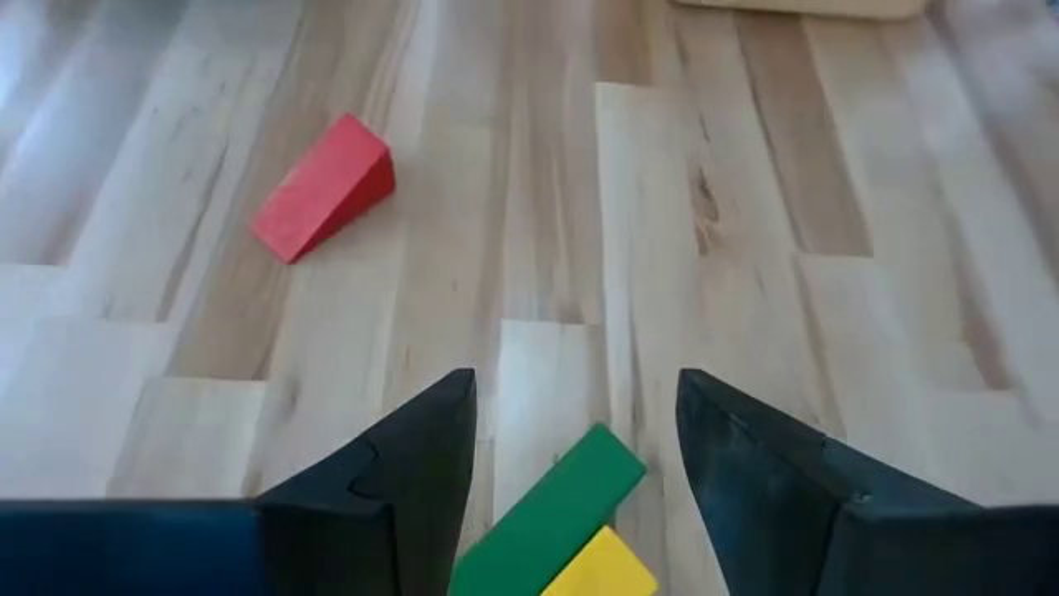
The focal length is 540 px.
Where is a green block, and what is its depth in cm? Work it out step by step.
Position in the image: (513, 563)
Opposite edges: (520, 502), (573, 556)
Span in pixels = √((573 - 520)² + (556 - 502)²) = 76 px
Physical span ≈ 2.4 cm
Depth = focal length × physical span / span in pixels = 540 × 2.4 / 76 = 17.1 cm
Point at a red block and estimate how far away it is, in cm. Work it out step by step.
Position in the image: (340, 181)
Opposite edges: (275, 253), (379, 139)
Span in pixels = √((379 - 275)² + (253 - 139)²) = 154 px
Physical span ≈ 6.5 cm
Depth = focal length × physical span / span in pixels = 540 × 6.5 / 154 = 22.8 cm
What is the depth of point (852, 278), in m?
0.25
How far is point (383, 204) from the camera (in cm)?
24.4
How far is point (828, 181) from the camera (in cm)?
27.2
